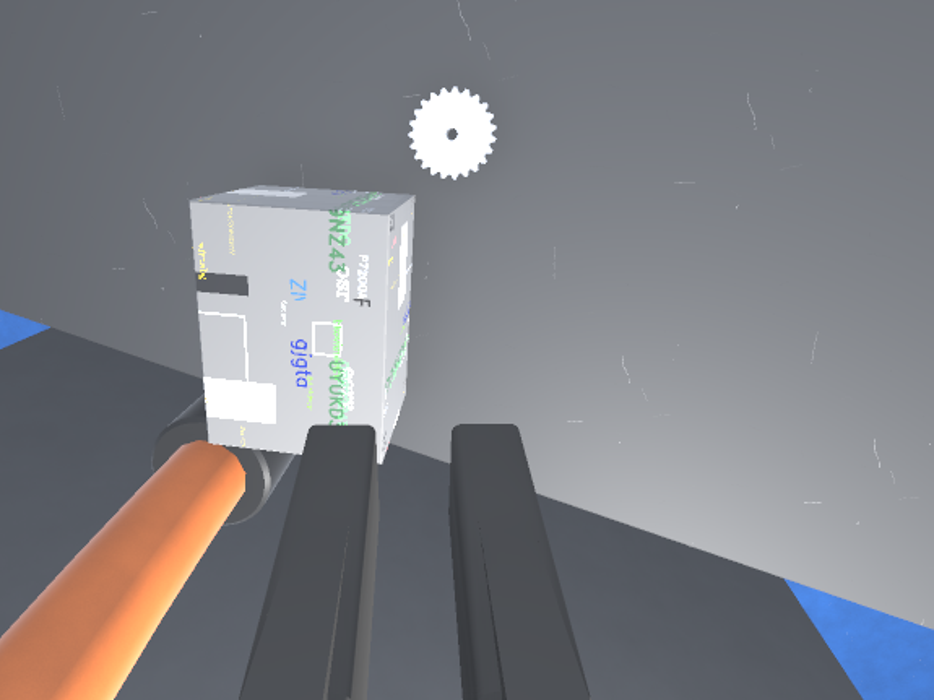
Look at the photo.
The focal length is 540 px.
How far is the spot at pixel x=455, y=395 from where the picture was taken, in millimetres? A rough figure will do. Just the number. 365
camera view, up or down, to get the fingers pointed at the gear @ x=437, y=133 up
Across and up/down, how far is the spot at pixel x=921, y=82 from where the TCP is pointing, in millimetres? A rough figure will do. 259 to the right, then 40 up
